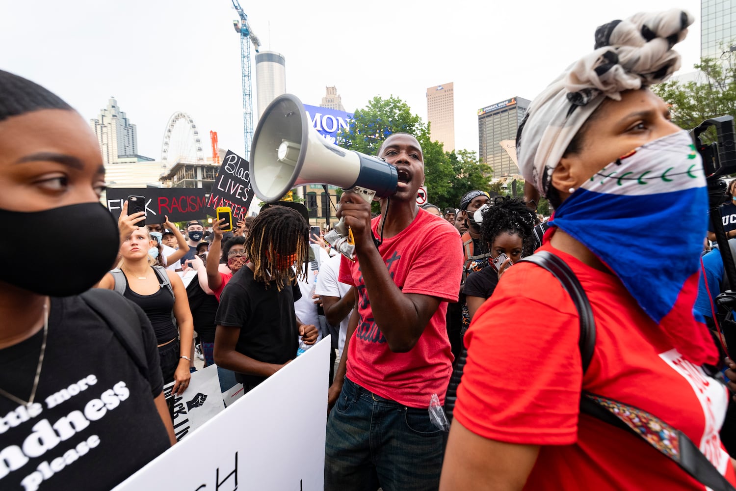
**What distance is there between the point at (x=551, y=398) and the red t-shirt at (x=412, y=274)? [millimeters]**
They're about 653 millimeters apart.

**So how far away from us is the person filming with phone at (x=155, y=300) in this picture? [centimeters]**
That's 211.0 centimeters.

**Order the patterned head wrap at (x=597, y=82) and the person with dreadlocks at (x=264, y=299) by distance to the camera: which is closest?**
The patterned head wrap is nearer the lens.

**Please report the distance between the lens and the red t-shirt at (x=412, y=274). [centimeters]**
Roughly 129.5 centimeters from the viewpoint.

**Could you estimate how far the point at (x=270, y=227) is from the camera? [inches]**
Roughly 77.2 inches.

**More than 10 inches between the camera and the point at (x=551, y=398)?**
Yes.

